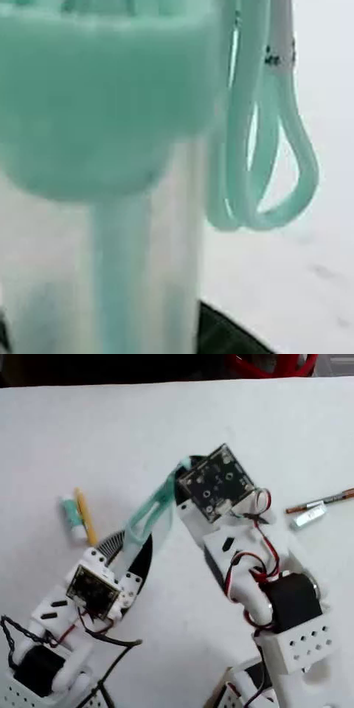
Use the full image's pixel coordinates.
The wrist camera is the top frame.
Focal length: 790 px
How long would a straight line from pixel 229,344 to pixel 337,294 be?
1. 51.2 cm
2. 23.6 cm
2. 23.6 cm
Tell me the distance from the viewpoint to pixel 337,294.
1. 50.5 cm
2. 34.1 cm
2. 34.1 cm
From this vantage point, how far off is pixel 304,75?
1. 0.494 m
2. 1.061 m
1. 0.494 m
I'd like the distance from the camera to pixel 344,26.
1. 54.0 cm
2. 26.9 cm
1. 54.0 cm
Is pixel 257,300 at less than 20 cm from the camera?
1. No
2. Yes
1. No
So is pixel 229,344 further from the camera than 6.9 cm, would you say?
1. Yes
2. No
1. Yes
